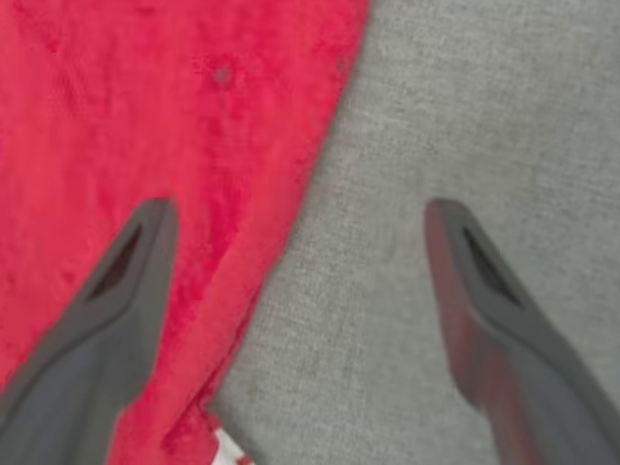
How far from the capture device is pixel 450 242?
0.095 meters

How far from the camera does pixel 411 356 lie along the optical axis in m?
0.201

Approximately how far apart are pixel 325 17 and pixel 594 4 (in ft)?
0.271

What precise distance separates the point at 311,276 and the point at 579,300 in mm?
82

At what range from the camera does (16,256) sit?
21.1 cm

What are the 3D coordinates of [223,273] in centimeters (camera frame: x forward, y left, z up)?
(20.3, 2.8, -1.3)

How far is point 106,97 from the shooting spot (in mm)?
204

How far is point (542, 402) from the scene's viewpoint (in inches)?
2.90

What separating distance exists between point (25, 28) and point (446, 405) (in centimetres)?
18.5

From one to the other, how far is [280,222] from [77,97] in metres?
0.080

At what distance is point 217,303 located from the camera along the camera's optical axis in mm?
205

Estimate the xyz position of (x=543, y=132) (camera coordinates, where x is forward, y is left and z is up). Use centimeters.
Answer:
(19.2, -7.1, 3.1)

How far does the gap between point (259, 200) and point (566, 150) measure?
3.76 inches

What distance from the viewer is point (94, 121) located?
205mm

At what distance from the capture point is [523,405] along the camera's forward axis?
0.244 ft

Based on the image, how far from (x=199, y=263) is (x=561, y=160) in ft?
0.384

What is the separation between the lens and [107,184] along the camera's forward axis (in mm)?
205

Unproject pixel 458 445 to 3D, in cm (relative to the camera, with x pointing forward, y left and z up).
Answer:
(20.2, -4.6, -6.6)
